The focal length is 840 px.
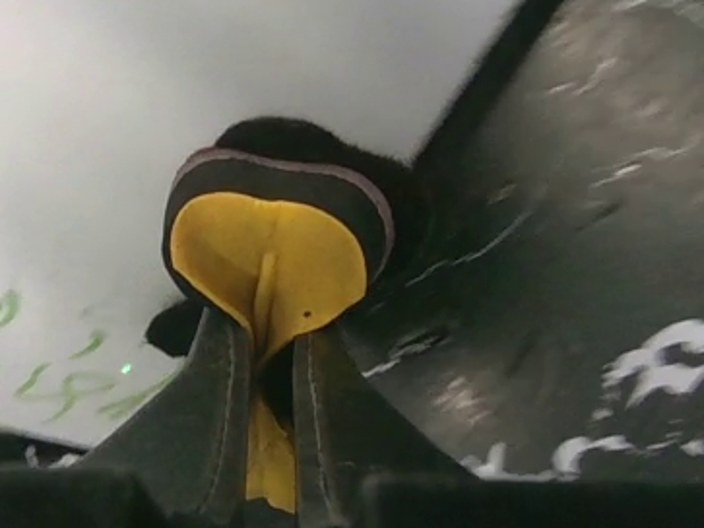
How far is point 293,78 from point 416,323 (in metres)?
0.105

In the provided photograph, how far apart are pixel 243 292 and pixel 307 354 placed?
15 millimetres

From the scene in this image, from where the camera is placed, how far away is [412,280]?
0.690 ft

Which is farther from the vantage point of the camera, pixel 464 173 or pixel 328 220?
pixel 464 173

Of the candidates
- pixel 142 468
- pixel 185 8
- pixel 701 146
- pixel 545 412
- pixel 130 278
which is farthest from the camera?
pixel 545 412

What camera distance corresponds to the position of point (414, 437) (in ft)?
0.295

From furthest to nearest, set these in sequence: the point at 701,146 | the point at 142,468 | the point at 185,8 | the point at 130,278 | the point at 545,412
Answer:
1. the point at 545,412
2. the point at 701,146
3. the point at 130,278
4. the point at 185,8
5. the point at 142,468

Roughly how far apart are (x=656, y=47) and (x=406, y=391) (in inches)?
3.97

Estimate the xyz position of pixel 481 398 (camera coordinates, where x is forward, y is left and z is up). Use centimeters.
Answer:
(21.5, -3.2, -3.3)

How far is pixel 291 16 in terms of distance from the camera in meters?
0.111

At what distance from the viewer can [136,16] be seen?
11.1 cm

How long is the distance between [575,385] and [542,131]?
0.206 feet

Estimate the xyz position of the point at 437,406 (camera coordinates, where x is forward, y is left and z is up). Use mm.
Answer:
(218, -21, -36)

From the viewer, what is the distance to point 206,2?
10.9 cm

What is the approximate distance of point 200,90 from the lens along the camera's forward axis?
121mm

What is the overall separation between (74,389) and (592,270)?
12.5cm

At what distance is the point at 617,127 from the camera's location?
195 millimetres

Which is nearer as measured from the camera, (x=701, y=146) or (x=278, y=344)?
(x=278, y=344)

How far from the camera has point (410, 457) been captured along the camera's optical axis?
0.276ft

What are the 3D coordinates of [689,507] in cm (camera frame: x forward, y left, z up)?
(3.6, -1.4, -1.0)

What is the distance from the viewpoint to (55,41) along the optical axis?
4.50 inches

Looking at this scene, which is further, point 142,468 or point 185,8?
point 185,8

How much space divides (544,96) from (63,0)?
12.0 cm
